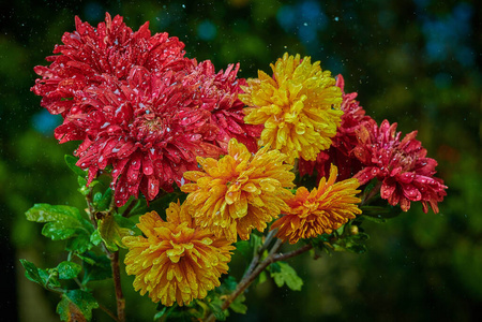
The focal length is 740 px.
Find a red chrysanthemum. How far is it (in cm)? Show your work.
Location: (139, 131)
Edge pixels: (56, 129), (214, 131)
Span in the image = √((214 - 56)² + (131 - 129)²) = 158 px
Actual span ≈ 7.2 cm
Distance = focal length × actual span / span in the image = 740 × 7.2 / 158 = 33.7 cm
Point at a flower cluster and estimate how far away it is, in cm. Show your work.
Location: (219, 149)
Edge pixels: (42, 104), (440, 201)
Span in the image = √((440 - 42)² + (201 - 104)²) = 410 px
Actual span ≈ 19.4 cm
Distance = focal length × actual span / span in the image = 740 × 19.4 / 410 = 35.0 cm
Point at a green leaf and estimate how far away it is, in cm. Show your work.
Location: (63, 224)
Edge pixels: (30, 208), (91, 244)
Span in the image = √((91 - 30)² + (244 - 208)²) = 71 px
Actual span ≈ 3.9 cm
Distance = focal length × actual span / span in the image = 740 × 3.9 / 71 = 40.6 cm
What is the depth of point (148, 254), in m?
0.344
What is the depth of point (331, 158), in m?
0.399
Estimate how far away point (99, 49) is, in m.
0.362
